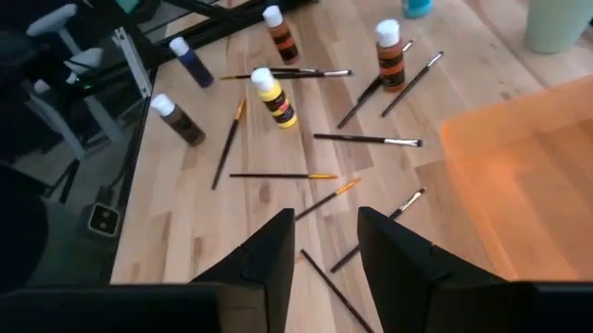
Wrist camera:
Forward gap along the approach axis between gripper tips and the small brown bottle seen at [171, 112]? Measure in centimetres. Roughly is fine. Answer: 36 centimetres in the pointing direction.
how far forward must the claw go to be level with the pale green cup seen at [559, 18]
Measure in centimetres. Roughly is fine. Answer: The pale green cup seen at [559, 18] is 29 centimetres ahead.
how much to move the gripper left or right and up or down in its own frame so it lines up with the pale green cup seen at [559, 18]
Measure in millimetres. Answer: To line the gripper up with the pale green cup seen at [559, 18] in its own frame, it should move 283 millimetres to the right and 95 millimetres up.
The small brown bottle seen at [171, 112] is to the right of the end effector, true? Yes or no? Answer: No.
